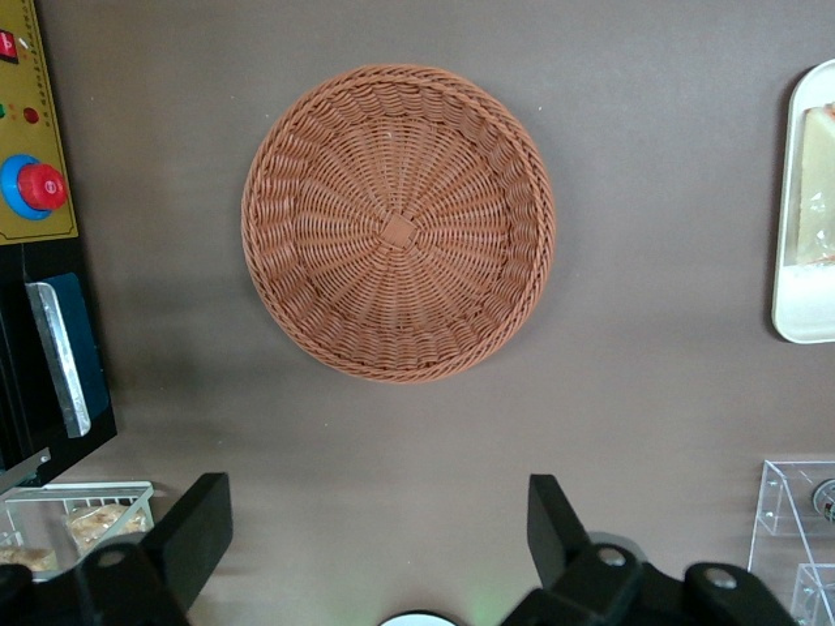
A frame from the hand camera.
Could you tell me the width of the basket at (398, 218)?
I'd put it at 28.8 centimetres.
